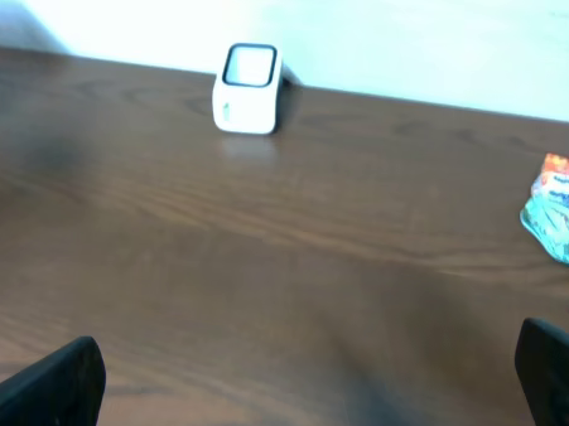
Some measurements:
<question>Camera distance of pixel column 73, row 213? [centimetres] Just the number.</question>
<answer>49.0</answer>
<question>depth of pixel column 101, row 81
[centimetres] Just the number.</question>
<answer>71.6</answer>
<question>distance from camera to pixel column 201, row 129? [centimetres] Just the number.</question>
<answer>61.2</answer>
